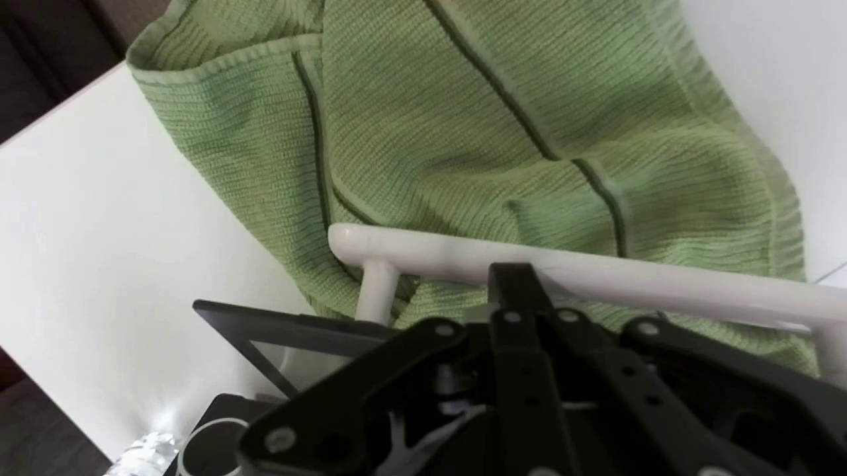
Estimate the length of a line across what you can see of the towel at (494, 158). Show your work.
Actual size: about 26.1 cm
Edge pixels: (187, 158), (775, 158)
Apparent size = 775 - 187 = 588 px
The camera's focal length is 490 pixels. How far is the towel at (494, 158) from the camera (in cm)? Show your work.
Distance = focal length * actual size / apparent size = 490 * 26.1 / 588 = 21.8 cm
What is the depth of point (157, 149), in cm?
28.0
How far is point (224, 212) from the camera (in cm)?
29.0
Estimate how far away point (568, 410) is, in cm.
9.5
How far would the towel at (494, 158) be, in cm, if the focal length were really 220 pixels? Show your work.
Distance = focal length * actual size / apparent size = 220 * 26.1 / 588 = 9.8 cm
